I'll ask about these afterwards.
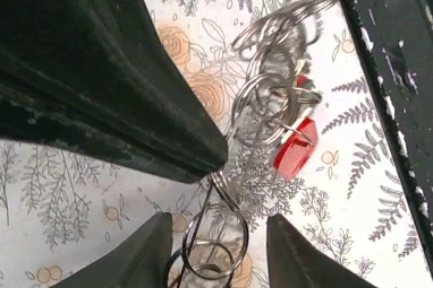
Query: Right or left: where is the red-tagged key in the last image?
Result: Right.
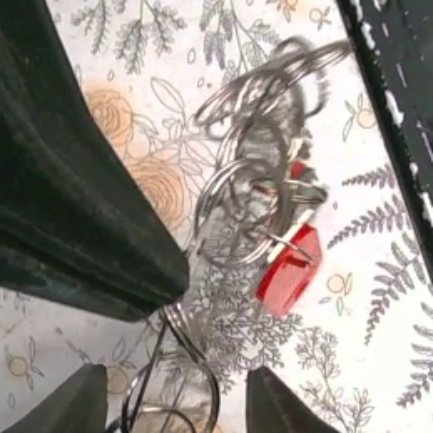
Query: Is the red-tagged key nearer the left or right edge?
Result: Right.
